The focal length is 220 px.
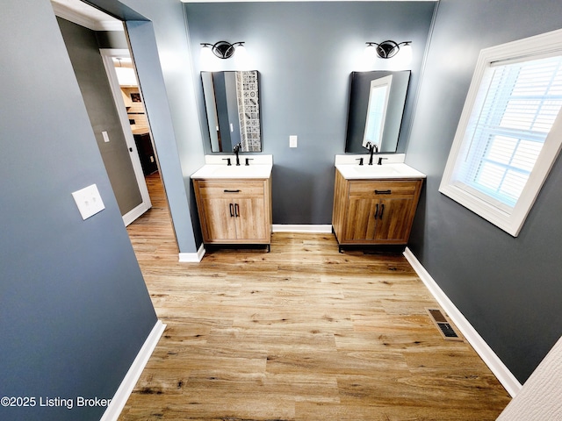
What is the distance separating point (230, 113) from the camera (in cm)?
234

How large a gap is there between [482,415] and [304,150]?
2.36 meters

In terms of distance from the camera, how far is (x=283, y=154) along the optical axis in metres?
2.51

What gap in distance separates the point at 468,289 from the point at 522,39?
1.57 m

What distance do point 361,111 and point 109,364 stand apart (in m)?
2.80

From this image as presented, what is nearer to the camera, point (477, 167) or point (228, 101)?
point (477, 167)

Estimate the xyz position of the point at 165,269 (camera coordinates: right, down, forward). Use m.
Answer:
(-1.19, 0.61, 2.26)

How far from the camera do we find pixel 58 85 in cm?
86

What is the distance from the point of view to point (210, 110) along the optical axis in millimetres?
2336

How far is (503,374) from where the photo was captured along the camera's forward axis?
131 cm

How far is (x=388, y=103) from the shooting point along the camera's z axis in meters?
2.26

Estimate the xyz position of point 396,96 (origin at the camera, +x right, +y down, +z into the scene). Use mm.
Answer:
(1186, -1168, 2248)

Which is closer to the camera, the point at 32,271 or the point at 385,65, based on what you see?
the point at 32,271

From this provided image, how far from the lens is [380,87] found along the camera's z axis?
87.7 inches

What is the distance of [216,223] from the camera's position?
2314 mm

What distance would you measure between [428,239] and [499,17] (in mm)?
1615

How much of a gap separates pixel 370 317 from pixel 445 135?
1.62 metres

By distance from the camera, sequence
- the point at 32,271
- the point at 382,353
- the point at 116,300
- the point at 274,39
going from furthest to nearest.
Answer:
1. the point at 274,39
2. the point at 382,353
3. the point at 116,300
4. the point at 32,271

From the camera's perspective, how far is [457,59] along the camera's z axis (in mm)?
1699

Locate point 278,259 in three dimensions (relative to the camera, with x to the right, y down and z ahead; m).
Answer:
(-0.02, 0.53, 2.40)

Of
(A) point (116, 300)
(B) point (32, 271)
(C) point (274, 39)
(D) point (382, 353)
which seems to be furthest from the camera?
(C) point (274, 39)

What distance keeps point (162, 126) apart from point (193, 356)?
177 centimetres

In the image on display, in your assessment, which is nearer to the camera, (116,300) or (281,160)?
(116,300)
